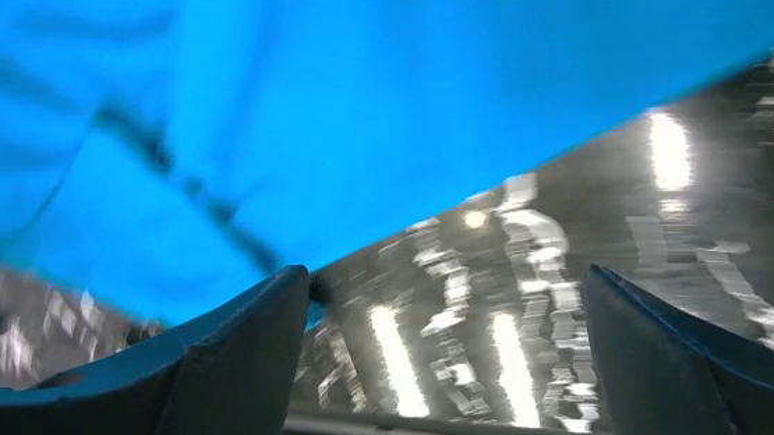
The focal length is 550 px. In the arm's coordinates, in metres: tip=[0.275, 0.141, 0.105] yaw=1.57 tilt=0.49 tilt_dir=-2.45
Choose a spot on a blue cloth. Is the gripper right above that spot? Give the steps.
Blue cloth: at (347, 48)
Where the gripper would land: (517, 155)
Error right in the picture ≈ -0.070 m
Error up in the picture ≈ 0.040 m
Picture right, in the arm's axes = (cos(yaw), sin(yaw)) = (cos(1.57), sin(1.57)) = (0.001, 1.000)
Picture up, in the arm's axes = (-sin(yaw), cos(yaw)) = (-1.000, 0.001)
Move = error right × picture right + error up × picture up = -0.070 × (0.001, 1.000) + 0.040 × (-1.000, 0.001) = (-0.040, -0.070) m
Goal = tip + move = (0.275, 0.141) + (-0.040, -0.070) = (0.235, 0.071) m
Length of the move = √((-0.040)² + (-0.070)²) = 0.081 m
Lined up (within 0.02 m)? 0.081 ≥ 0.02, so no
